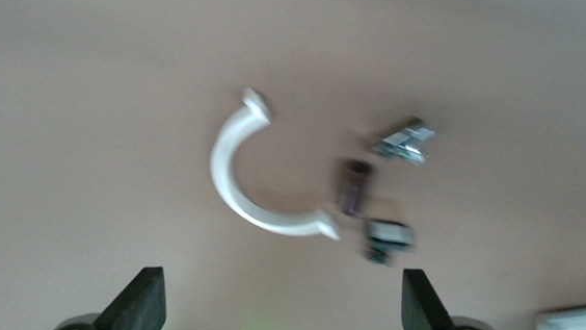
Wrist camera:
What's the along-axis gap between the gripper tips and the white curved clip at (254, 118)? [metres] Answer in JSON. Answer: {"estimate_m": 0.260}
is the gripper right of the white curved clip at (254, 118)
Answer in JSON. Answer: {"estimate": true}
